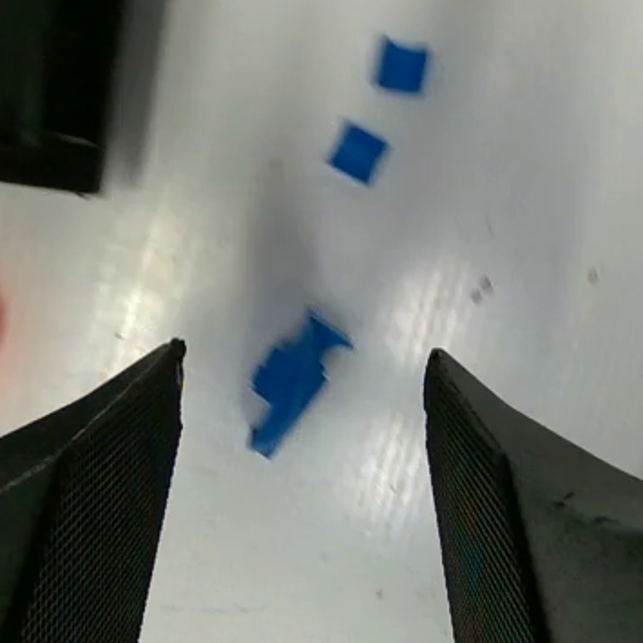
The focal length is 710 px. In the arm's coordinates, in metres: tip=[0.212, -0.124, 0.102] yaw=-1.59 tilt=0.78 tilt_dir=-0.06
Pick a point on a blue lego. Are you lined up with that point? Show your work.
Blue lego: pixel (288, 381)
Going straight down, the gripper lands at: (303, 300)
Offset right in the picture ≈ -0.005 m
Offset up in the picture ≈ -0.024 m
Picture right, in the arm's axes = (cos(yaw), sin(yaw)) = (cos(-1.59), sin(-1.59)) = (-0.019, -1.000)
Picture up, in the arm's axes = (-sin(yaw), cos(yaw)) = (1.000, -0.019)
Move = offset right × picture right + offset up × picture up = -0.005 × (-0.019, -1.000) + (-0.024) × (1.000, -0.019) = (-0.024, 0.005) m
Goal = tip + move = (0.212, -0.124) + (-0.024, 0.005) = (0.188, -0.119) m
Length of the move = √((-0.024)² + 0.005²) = 0.025 m
Lined up (within 0.02 m)? 0.025 ≥ 0.02, so no
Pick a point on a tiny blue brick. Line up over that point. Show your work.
Tiny blue brick: pixel (357, 154)
Going straight down, the gripper lands at: (303, 300)
Offset right in the picture ≈ 0.018 m
Offset up in the picture ≈ 0.049 m
Picture right, in the arm's axes = (cos(yaw), sin(yaw)) = (cos(-1.59), sin(-1.59)) = (-0.019, -1.000)
Picture up, in the arm's axes = (-sin(yaw), cos(yaw)) = (1.000, -0.019)
Move = offset right × picture right + offset up × picture up = 0.018 × (-0.019, -1.000) + 0.049 × (1.000, -0.019) = (0.049, -0.019) m
Goal = tip + move = (0.212, -0.124) + (0.049, -0.019) = (0.261, -0.143) m
Length of the move = √(0.049² + (-0.019)²) = 0.053 m
Lined up before moving (within 0.02 m)? 0.053 ≥ 0.02, so no
